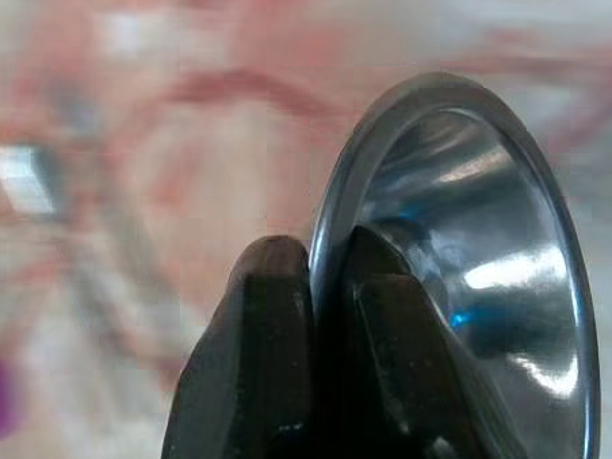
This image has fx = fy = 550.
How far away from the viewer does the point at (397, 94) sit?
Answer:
0.096 metres.
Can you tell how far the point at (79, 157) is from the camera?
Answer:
0.266 metres.
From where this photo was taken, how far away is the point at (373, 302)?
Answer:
0.070 metres.
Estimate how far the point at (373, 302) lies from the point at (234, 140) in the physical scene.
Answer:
0.178 metres.
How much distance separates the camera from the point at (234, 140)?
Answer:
0.237 metres.
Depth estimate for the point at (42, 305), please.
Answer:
0.294 metres.
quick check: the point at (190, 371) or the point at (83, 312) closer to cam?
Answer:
The point at (190, 371).
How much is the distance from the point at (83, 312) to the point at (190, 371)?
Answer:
0.223 metres.
